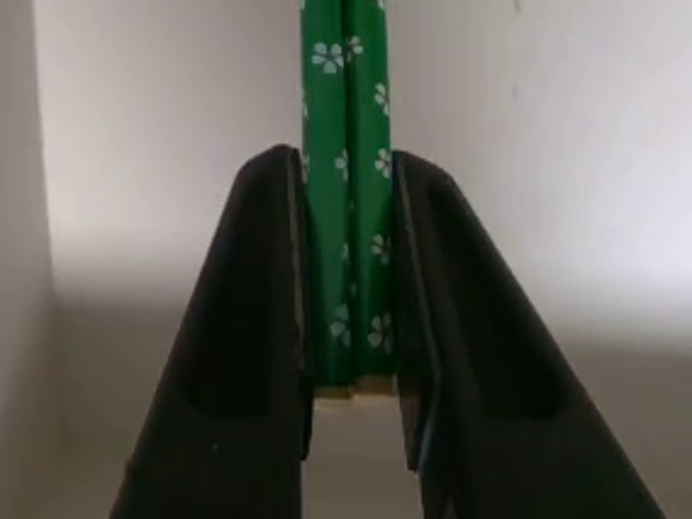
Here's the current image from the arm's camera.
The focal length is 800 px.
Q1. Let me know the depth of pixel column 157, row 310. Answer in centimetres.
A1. 28.4

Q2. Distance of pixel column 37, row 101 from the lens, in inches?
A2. 9.7

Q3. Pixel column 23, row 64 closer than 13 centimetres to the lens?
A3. No.

